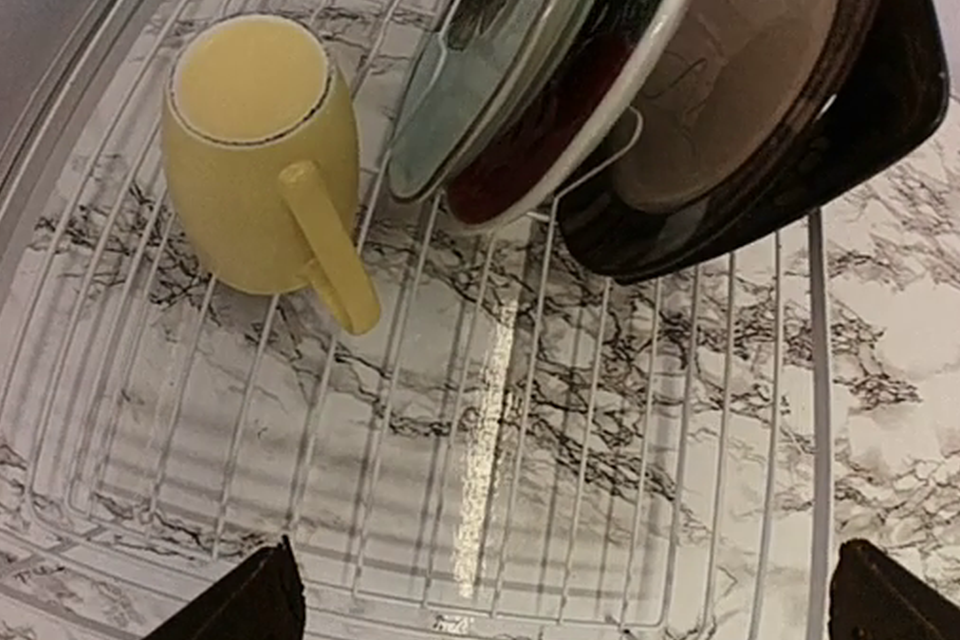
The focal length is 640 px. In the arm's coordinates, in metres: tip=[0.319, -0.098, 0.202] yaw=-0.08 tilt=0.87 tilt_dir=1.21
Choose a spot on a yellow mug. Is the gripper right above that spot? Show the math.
Yellow mug: at (262, 162)
Spot straight below the gripper: (428, 535)
Offset right in the picture: about -0.072 m
Offset up in the picture: about 0.111 m
Picture right, in the arm's axes = (cos(yaw), sin(yaw)) = (cos(-0.08), sin(-0.08)) = (0.997, -0.080)
Picture up, in the arm's axes = (-sin(yaw), cos(yaw)) = (0.080, 0.997)
Move = offset right * picture right + offset up * picture up = -0.072 * (0.997, -0.080) + 0.111 * (0.080, 0.997) = (-0.063, 0.116) m
Target = tip + move = (0.319, -0.098) + (-0.063, 0.116) = (0.256, 0.018) m
Length of the move = sqrt((-0.063)^2 + 0.116^2) = 0.132 m
Lined up (within 0.02 m)? 0.132 >= 0.02, so no
